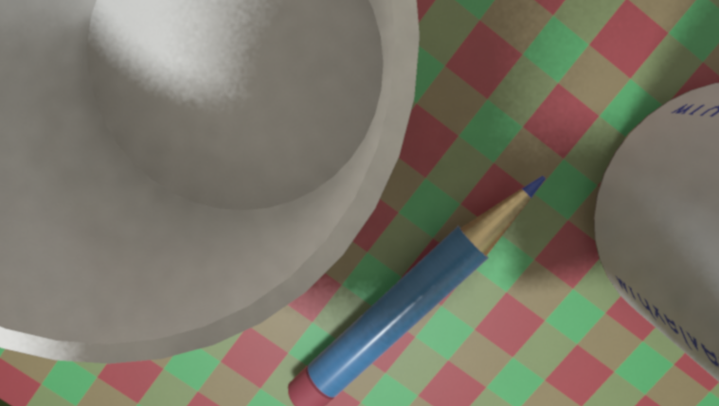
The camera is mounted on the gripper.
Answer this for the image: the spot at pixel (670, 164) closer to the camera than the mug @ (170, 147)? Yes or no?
Yes

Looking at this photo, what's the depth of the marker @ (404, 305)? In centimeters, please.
Looks like 15.4 cm.

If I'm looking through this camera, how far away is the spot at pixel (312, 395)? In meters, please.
Its depth is about 0.160 m.

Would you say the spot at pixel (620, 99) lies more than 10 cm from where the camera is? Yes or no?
Yes

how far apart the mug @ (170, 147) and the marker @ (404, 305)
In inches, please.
Looks like 3.1 in.

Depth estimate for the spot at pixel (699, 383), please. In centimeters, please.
The depth is 17.0 cm.

